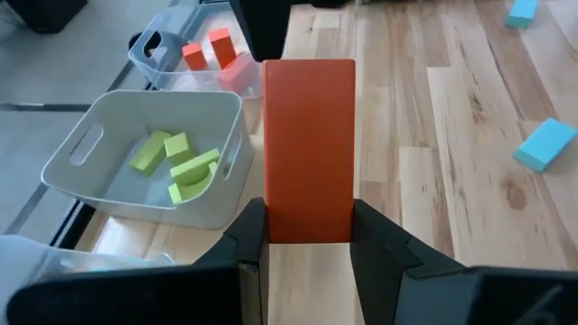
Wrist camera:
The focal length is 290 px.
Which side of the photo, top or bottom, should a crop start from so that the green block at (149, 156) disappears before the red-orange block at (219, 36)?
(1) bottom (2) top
1
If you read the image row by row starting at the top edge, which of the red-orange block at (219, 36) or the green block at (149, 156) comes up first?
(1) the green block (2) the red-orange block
2
